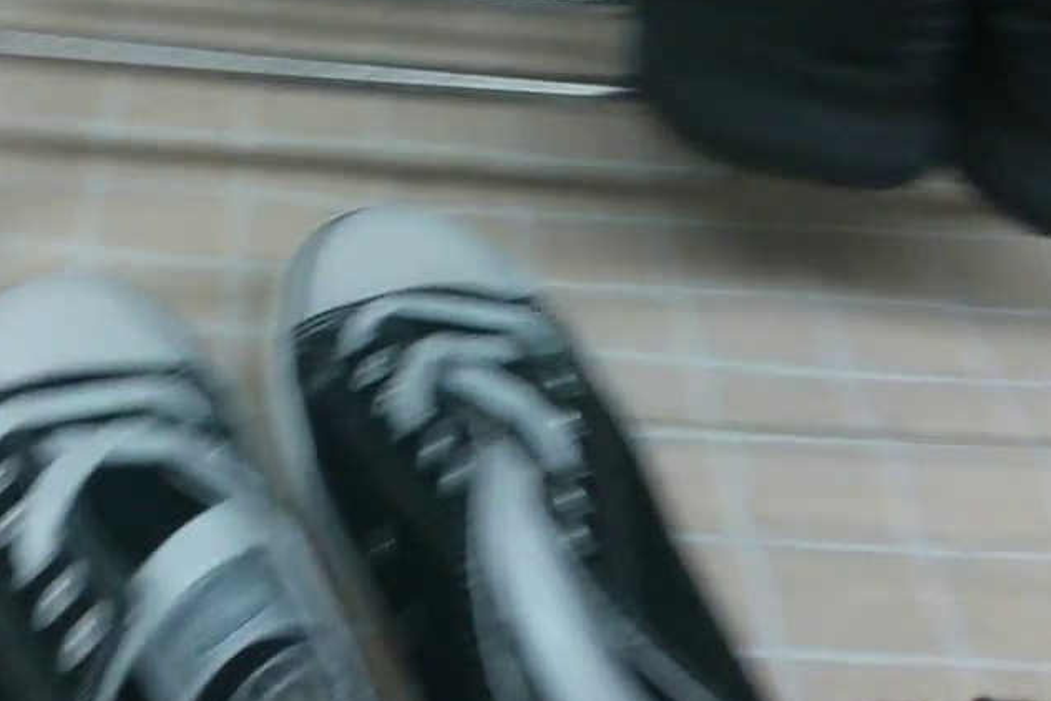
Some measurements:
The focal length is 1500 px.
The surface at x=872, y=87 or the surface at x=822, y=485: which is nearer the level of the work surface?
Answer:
The surface at x=822, y=485.
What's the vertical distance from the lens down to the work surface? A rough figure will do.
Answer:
281 mm.
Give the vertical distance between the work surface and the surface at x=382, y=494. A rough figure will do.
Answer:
58 mm.
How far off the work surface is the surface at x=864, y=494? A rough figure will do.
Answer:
0 mm.
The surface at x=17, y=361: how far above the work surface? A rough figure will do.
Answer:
53 mm.
